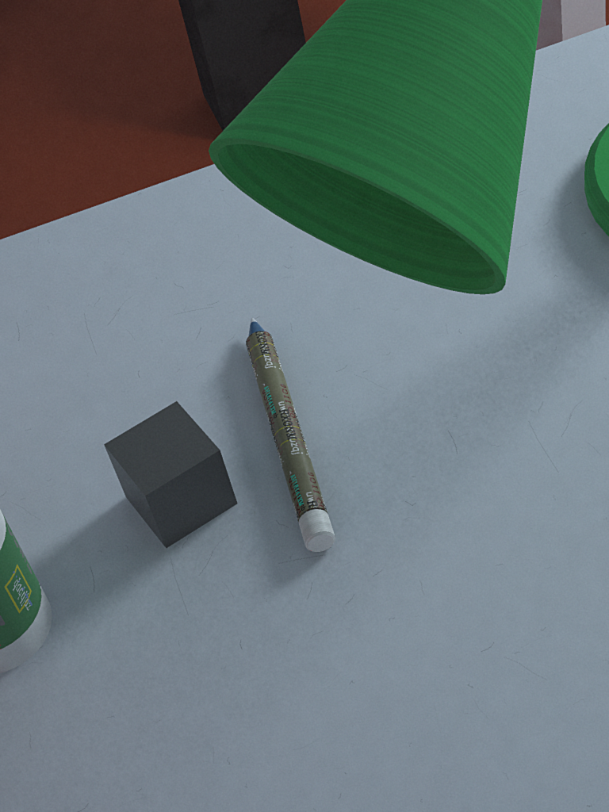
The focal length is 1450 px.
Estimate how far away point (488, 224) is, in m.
0.39
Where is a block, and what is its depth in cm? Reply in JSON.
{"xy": [171, 473], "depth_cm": 59.8}
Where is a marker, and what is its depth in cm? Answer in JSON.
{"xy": [289, 441], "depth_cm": 63.0}
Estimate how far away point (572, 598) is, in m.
0.57
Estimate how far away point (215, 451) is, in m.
0.60
